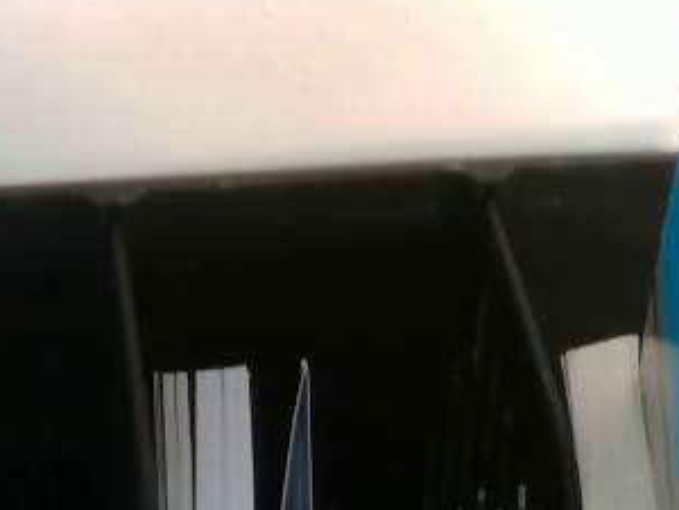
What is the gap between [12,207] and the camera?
287mm

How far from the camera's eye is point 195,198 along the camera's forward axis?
29.8cm

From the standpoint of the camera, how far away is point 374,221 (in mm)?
305

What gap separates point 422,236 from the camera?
309 millimetres

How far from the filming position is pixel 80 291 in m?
0.296
